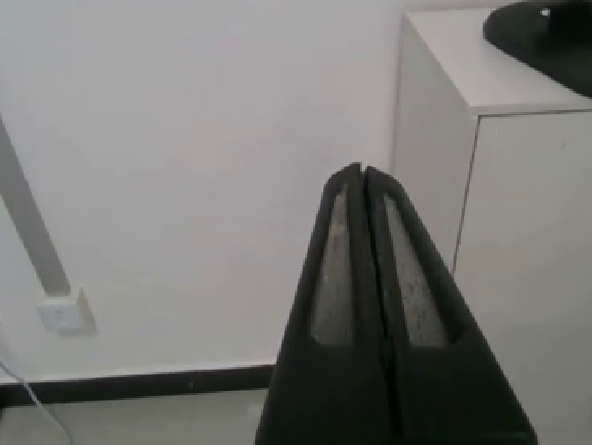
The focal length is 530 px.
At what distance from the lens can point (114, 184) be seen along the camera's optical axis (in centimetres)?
66.3

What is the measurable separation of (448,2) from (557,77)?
0.212m

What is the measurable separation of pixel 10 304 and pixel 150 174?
310 millimetres

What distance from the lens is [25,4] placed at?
538 millimetres

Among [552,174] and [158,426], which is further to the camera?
[158,426]

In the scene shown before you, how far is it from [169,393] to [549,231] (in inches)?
26.98

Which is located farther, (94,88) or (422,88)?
(94,88)

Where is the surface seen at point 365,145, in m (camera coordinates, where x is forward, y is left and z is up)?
(0.648, -0.085, 0.095)

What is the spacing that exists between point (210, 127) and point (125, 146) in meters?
0.104

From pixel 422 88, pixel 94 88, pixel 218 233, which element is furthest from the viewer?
pixel 218 233

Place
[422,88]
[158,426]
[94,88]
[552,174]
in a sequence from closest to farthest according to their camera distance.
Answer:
1. [552,174]
2. [422,88]
3. [94,88]
4. [158,426]

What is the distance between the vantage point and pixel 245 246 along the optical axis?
0.732 meters

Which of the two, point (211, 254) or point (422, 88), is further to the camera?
point (211, 254)

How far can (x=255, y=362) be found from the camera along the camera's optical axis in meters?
0.880

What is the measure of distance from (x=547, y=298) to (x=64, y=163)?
0.555 m

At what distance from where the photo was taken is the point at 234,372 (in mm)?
881

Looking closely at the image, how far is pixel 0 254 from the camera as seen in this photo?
2.360 feet

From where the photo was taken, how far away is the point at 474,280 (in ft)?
1.533

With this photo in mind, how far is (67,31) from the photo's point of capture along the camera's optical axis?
1.820 feet

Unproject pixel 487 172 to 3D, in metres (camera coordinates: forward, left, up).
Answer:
(0.397, -0.145, 0.038)

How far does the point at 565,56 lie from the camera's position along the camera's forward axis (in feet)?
1.329

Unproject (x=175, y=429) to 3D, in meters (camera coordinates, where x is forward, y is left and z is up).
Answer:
(0.865, 0.192, -0.331)

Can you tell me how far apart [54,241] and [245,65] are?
35.1 centimetres
